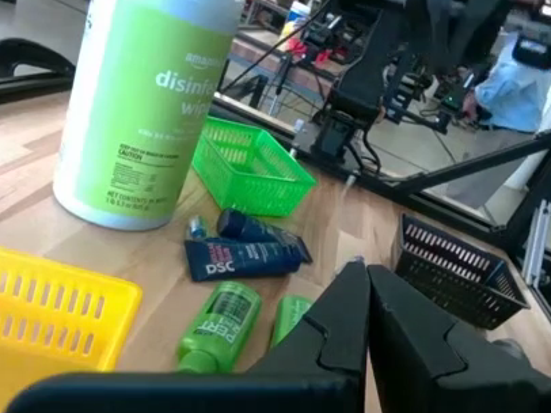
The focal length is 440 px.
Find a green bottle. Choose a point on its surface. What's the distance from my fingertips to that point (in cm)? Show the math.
Where the fingertips would meet: pixel (365, 292), depth ≈ 11.0 cm
Green bottle: pixel (220, 328), depth ≈ 30.1 cm
Ahead = object depth - fingertip depth = 30.1 - 11.0 = 19.1 cm
Right of the fingertips ≈ -8.1 cm
Down from the fingertips ≈ 5.8 cm
Total distance = sqrt(ahead^2 + right^2 + down^2) = sqrt(19.1^2 + (-8.1)^2 + 5.8^2) = 21.5 cm
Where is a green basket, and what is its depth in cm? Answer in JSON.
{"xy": [257, 181], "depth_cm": 48.4}
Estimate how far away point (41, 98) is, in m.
0.547
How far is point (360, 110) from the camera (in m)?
0.720
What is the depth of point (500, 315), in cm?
51.3
